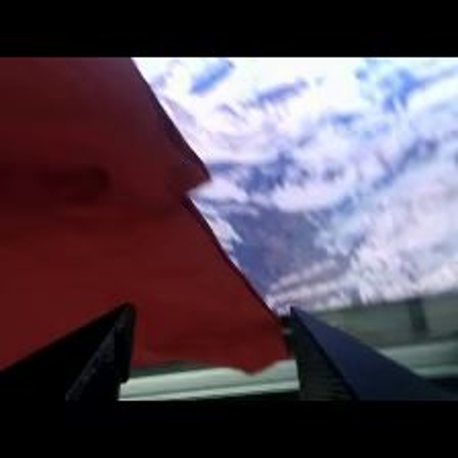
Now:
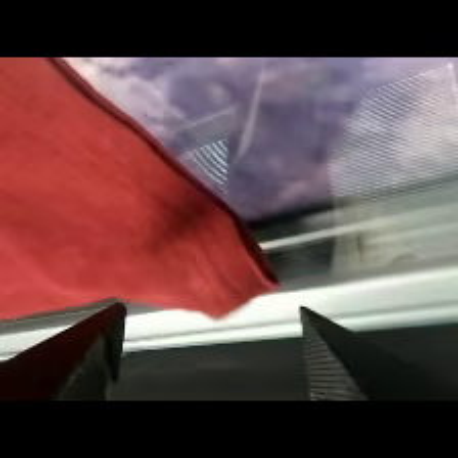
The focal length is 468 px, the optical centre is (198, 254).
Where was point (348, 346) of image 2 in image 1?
on the gripper
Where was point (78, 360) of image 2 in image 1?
on the gripper
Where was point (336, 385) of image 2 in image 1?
on the gripper
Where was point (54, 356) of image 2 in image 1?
on the gripper
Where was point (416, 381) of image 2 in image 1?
on the gripper
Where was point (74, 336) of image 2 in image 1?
on the gripper
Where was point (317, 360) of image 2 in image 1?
on the gripper
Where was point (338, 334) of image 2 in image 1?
on the gripper
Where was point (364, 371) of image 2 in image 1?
on the gripper
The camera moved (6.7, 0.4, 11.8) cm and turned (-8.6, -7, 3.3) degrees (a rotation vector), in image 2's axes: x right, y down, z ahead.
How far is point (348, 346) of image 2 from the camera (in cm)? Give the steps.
Match in image 1: it moves with the camera, so can't triangulate
Estimated depth: about 13.0 cm
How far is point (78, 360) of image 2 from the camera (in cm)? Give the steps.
Match in image 1: it moves with the camera, so can't triangulate
Estimated depth: about 12.0 cm
